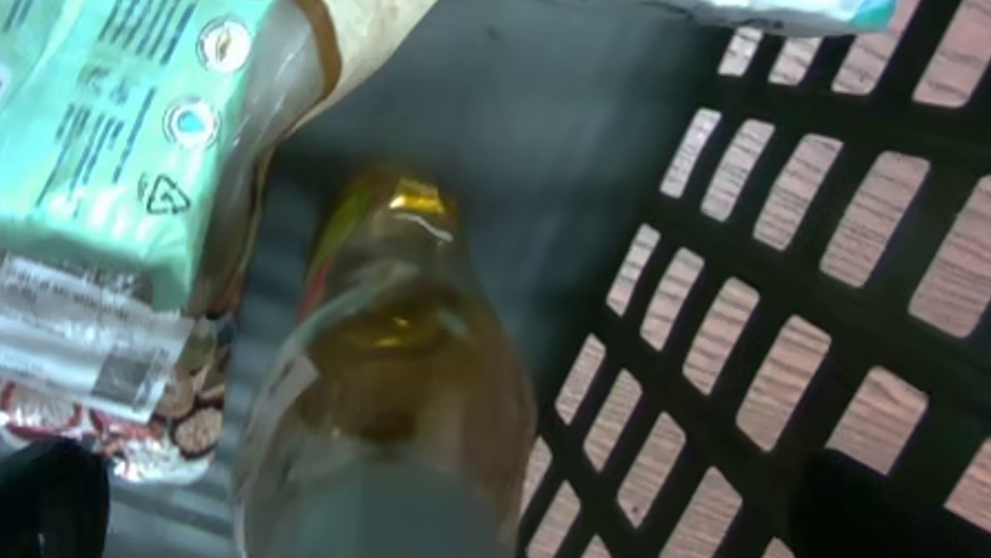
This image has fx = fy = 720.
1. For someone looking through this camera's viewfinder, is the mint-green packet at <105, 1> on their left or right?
left
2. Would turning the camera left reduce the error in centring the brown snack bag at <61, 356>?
yes
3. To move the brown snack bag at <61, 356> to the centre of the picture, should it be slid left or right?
right
